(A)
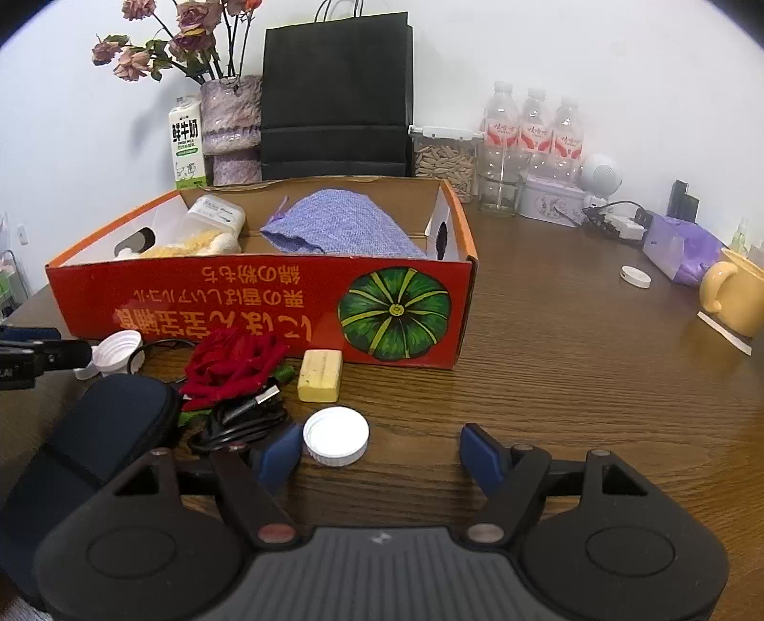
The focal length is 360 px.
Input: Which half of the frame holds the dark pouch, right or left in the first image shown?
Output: left
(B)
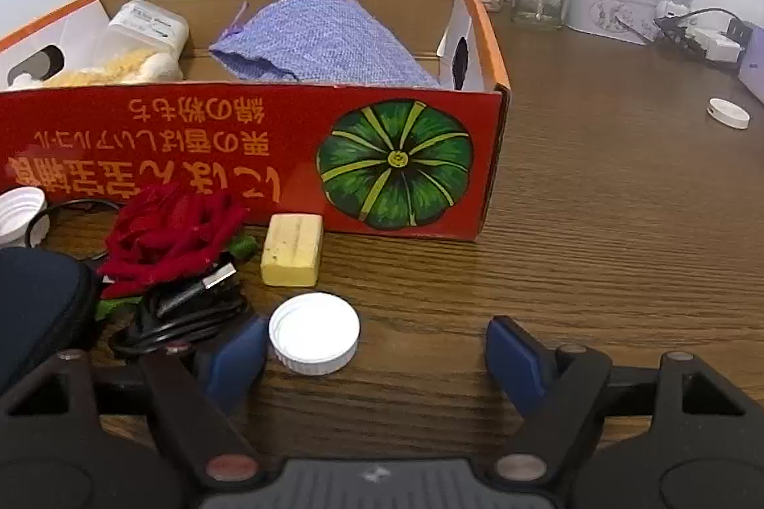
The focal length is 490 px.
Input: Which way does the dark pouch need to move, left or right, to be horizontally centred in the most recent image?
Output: right
